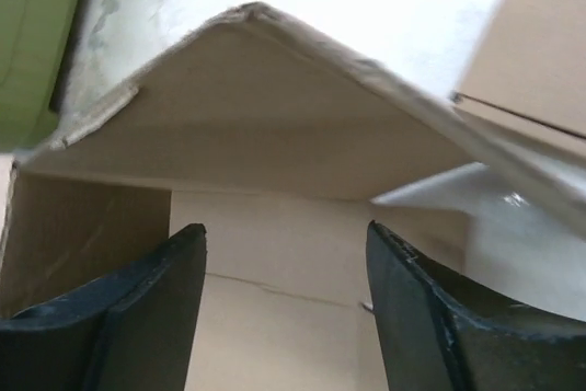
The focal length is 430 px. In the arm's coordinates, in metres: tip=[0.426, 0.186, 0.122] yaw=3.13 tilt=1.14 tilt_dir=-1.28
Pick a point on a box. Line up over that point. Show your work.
Box: pixel (548, 75)
Going straight down, the gripper lands at: (390, 241)
Error right in the image ≈ 0.082 m
Error up in the image ≈ 0.058 m
Image right, in the arm's axes = (cos(yaw), sin(yaw)) = (cos(3.13), sin(3.13)) = (-1.000, 0.012)
Image up, in the arm's axes = (-sin(yaw), cos(yaw)) = (-0.012, -1.000)
Move = error right × image right + error up × image up = 0.082 × (-1.000, 0.012) + 0.058 × (-0.012, -1.000) = (-0.083, -0.057) m
Goal = tip + move = (0.426, 0.186) + (-0.083, -0.057) = (0.343, 0.129) m
Length of the move = √((-0.083)² + (-0.057)²) = 0.101 m
Lined up to begin with (within 0.02 m)? 0.101 ≥ 0.02, so no
